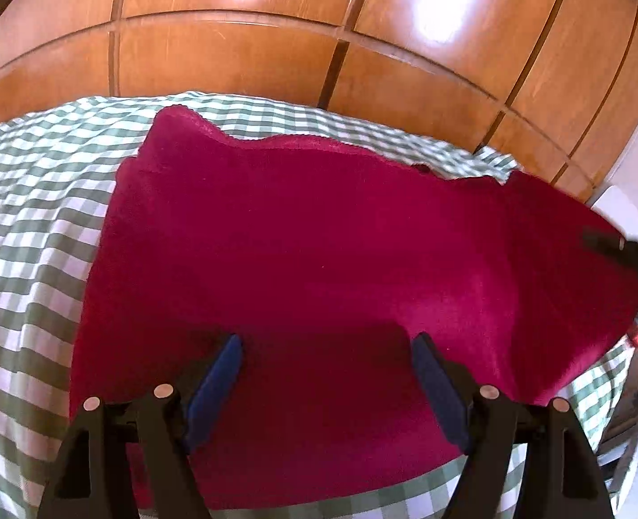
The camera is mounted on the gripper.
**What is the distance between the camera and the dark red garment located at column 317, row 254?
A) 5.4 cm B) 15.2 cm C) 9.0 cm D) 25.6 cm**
B) 15.2 cm

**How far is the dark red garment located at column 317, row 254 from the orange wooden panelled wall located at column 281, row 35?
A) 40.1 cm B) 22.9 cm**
A) 40.1 cm

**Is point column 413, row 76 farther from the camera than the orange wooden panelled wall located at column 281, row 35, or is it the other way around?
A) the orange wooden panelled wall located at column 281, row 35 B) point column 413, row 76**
B) point column 413, row 76

